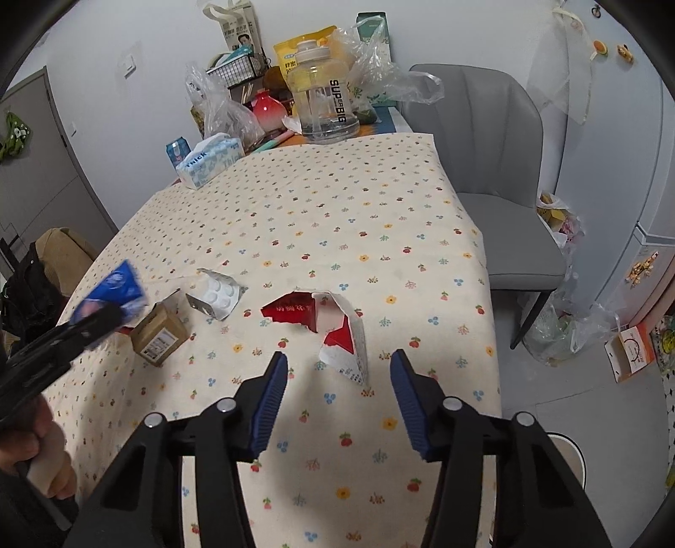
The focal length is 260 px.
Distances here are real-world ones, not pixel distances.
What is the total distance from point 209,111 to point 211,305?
0.62 m

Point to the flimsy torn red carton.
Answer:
[338, 333]

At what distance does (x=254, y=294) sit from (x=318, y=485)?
15.9 cm

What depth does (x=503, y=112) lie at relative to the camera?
1.816 ft

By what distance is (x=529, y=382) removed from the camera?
71.9 cm

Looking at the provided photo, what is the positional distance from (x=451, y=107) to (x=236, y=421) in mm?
907

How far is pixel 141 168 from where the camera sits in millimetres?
974

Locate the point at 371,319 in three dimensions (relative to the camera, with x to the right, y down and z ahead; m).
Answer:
(0.023, 0.021, 0.177)

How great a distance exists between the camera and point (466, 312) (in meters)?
0.16

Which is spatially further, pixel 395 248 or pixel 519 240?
pixel 519 240

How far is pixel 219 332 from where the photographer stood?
19.5cm

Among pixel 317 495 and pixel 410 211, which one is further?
pixel 410 211

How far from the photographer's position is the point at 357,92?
1.355ft

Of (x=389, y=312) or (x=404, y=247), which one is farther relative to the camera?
(x=404, y=247)

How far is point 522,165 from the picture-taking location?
60.8 centimetres

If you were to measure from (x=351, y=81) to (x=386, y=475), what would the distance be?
22.41 inches

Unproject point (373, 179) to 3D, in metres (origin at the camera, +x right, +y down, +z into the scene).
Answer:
(0.046, -0.142, 0.314)

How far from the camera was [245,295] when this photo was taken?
21.7 centimetres
